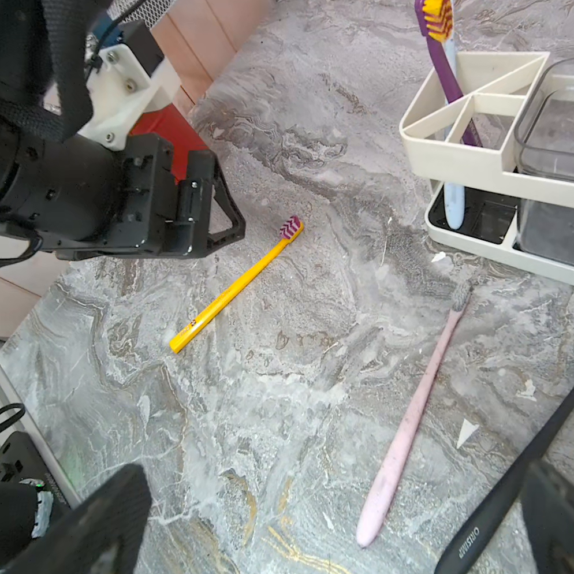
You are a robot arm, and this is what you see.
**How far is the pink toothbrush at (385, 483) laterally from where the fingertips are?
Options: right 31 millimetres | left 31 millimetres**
right 31 millimetres

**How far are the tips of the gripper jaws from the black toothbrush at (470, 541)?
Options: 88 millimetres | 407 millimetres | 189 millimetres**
189 millimetres

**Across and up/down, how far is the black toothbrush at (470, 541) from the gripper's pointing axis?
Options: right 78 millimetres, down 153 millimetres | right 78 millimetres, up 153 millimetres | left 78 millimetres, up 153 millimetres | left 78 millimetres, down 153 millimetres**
right 78 millimetres, down 153 millimetres

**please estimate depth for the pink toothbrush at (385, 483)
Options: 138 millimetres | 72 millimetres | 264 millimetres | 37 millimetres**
264 millimetres

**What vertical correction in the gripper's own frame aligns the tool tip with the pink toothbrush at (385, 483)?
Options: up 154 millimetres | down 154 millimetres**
down 154 millimetres

